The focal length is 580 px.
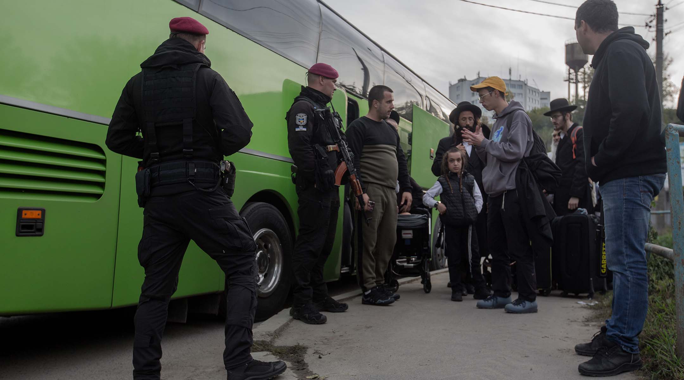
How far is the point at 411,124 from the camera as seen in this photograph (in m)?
8.68

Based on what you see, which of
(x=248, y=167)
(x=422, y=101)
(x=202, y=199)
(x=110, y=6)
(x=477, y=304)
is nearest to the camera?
(x=202, y=199)

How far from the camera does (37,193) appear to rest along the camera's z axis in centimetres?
307

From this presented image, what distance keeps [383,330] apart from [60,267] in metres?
2.41

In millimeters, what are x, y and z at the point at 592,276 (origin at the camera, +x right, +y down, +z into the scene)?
(2805, 969, 6496)

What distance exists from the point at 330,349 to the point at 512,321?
186 cm

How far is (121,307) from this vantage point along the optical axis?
3.65 metres

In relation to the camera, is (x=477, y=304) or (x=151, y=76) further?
(x=477, y=304)

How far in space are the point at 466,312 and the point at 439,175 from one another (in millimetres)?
2076

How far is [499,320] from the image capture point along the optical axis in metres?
4.99

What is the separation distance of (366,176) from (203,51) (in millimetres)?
2923

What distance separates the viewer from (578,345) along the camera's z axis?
379 centimetres

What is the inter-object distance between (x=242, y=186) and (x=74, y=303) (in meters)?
1.62

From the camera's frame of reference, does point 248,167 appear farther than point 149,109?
Yes

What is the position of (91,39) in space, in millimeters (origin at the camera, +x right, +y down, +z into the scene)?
(-1432, -861, 3320)

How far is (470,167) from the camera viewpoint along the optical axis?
7.14 m

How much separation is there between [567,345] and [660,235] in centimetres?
1233

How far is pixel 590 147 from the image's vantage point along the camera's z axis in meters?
3.59

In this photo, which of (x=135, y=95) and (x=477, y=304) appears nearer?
(x=135, y=95)

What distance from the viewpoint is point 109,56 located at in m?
3.44

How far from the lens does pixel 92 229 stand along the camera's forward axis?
334cm

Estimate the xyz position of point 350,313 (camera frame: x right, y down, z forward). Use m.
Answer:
(0.08, 1.12, 5.25)

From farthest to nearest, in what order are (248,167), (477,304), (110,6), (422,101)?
1. (422,101)
2. (477,304)
3. (248,167)
4. (110,6)
